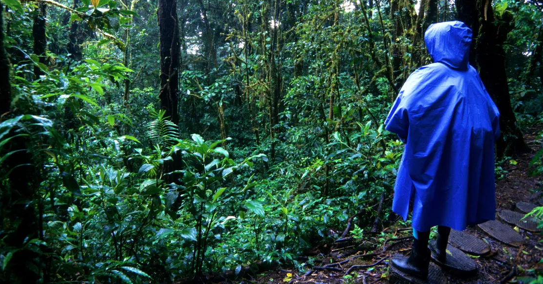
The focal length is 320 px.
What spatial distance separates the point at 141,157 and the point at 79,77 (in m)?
0.83

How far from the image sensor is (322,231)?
3921 mm

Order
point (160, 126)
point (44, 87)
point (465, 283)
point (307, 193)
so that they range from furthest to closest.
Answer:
point (307, 193), point (160, 126), point (465, 283), point (44, 87)

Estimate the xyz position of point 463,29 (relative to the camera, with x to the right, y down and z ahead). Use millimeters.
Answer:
(1410, -826, 2396)

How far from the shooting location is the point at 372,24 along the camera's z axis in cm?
1041

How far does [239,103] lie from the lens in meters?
11.4

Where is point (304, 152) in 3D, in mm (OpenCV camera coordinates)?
(731, 242, 7254)

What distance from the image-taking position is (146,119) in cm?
974

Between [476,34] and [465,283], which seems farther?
[476,34]

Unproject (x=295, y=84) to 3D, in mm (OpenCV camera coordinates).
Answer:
(552, -1340, 7516)

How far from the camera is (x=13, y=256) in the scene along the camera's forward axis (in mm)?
1858

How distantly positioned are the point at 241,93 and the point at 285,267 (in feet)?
28.0

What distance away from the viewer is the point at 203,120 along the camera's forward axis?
37.5 feet

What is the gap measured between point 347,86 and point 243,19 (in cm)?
391

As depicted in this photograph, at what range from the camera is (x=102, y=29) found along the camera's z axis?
275cm

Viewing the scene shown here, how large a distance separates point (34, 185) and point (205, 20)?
12.6 m

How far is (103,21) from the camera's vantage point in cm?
272

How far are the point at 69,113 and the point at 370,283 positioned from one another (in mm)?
2935

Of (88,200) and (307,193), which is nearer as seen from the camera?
(88,200)

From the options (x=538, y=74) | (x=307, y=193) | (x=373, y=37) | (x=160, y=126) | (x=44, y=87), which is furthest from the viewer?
(x=538, y=74)

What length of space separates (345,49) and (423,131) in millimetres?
4151

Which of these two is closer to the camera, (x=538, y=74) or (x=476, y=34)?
(x=476, y=34)

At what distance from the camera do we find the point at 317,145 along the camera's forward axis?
22.3 feet
